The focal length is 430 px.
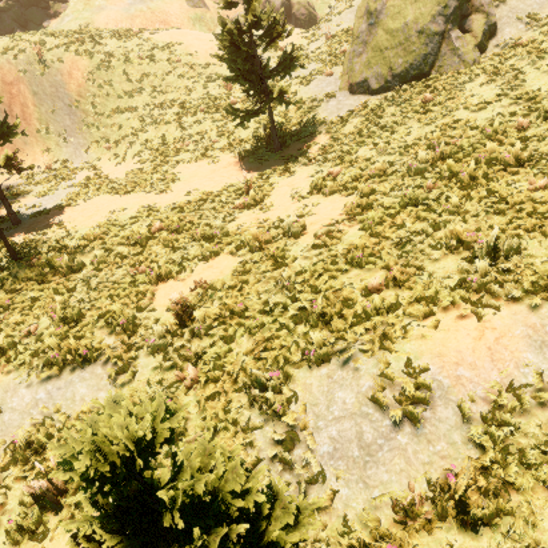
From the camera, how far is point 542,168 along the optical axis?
8.83 m

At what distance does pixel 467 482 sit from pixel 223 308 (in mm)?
5633

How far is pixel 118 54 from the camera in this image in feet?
82.9

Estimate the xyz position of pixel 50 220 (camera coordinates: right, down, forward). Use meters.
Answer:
(-8.02, -1.81, 16.21)

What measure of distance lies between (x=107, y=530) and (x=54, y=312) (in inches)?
335

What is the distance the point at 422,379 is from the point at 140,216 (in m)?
11.5

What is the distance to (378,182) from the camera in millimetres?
11809

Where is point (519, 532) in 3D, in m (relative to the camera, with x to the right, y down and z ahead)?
(2.55, 2.69, 4.01)

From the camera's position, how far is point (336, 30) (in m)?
24.8

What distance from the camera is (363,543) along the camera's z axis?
179 inches

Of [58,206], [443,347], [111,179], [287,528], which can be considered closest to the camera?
[287,528]

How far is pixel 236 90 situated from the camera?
24024mm

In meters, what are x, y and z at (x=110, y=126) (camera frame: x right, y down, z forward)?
(-8.59, -7.64, 24.22)

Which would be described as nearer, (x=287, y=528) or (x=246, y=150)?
(x=287, y=528)

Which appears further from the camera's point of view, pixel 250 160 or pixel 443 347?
pixel 250 160

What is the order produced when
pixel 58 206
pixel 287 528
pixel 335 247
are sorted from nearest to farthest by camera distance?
pixel 287 528, pixel 335 247, pixel 58 206

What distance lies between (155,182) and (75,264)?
273 inches

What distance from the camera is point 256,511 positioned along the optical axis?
12.4 ft

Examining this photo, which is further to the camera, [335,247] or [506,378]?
[335,247]

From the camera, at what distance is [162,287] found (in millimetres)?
10584

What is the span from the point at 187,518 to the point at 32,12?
134 ft

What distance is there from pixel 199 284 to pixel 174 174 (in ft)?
33.2

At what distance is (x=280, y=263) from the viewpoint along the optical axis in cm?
952
